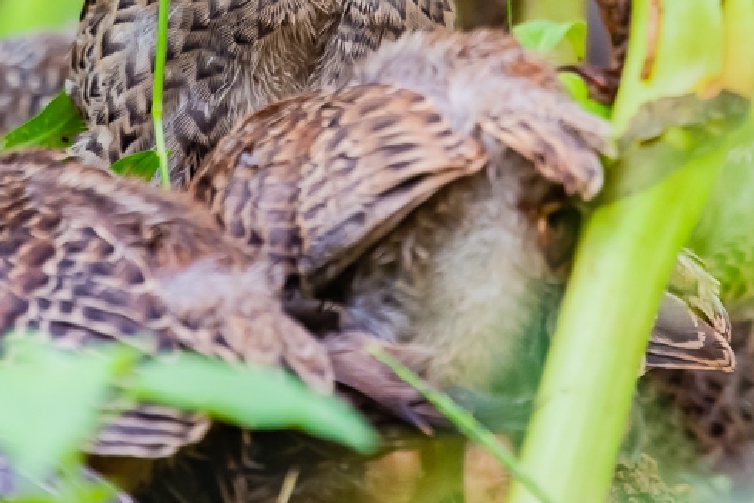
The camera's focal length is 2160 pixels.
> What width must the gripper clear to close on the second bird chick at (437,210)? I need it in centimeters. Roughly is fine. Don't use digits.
Seven centimetres
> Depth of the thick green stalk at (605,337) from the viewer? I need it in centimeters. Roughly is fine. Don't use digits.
Thirty-seven centimetres
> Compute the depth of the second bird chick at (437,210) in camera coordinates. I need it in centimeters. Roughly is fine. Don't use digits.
Forty centimetres
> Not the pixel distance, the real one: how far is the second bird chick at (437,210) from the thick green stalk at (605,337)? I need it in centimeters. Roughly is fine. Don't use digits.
Four centimetres
